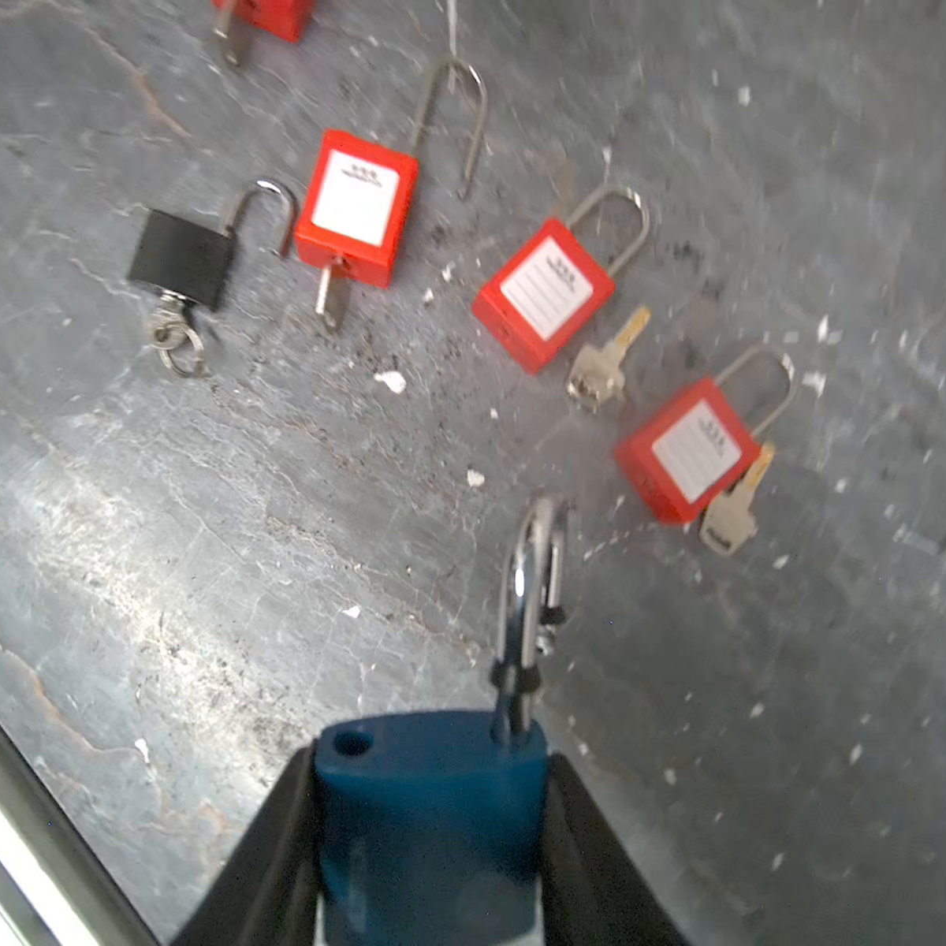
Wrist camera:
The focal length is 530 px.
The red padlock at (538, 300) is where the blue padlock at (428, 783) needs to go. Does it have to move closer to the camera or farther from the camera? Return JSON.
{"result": "farther"}
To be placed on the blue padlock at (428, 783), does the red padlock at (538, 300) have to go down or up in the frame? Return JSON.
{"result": "down"}
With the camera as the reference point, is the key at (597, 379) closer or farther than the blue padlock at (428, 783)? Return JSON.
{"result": "farther"}
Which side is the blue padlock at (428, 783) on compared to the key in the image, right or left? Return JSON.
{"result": "left"}
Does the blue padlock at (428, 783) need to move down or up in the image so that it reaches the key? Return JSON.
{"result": "up"}
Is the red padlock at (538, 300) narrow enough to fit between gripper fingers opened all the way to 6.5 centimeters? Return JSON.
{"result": true}
